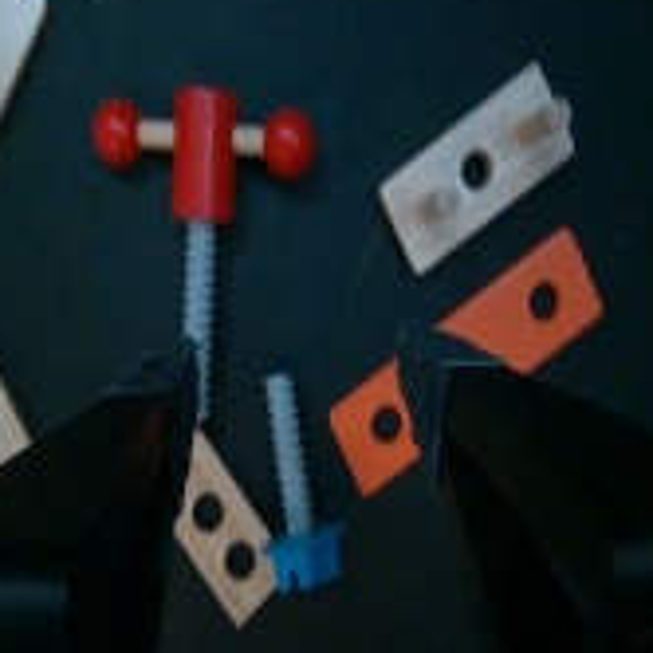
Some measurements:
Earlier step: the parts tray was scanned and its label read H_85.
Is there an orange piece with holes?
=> Yes, there is.
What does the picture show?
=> A gripper's two dark jaws are over a dark surface with toy screws and flat pieces with holes, in red, blue, orange and natural wood.
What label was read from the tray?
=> The tray's label read H_85.
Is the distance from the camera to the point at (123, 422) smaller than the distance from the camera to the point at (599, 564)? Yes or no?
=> no
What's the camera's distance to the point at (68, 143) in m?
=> 0.24 m
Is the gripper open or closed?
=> It is open.
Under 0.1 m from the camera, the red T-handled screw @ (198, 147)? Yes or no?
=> no
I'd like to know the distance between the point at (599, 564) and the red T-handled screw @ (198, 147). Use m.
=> 0.18 m
